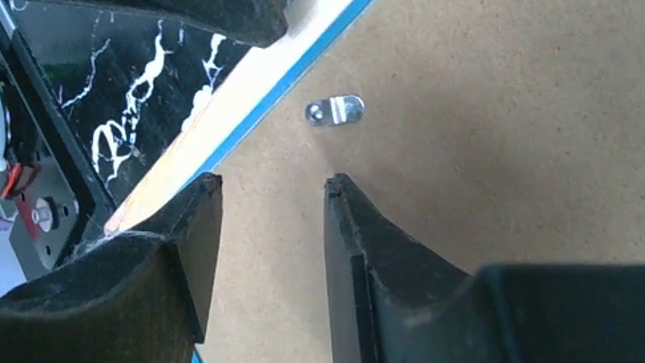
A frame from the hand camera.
**Lateral offset, tool tip to the small metal turn clip? Measure in centimetres. Round it. Say it as you would aloud.**
right two centimetres

**Along the gripper's pointing direction, would the small metal turn clip lie beyond a 1 centimetre advance? Return a boolean.**
true

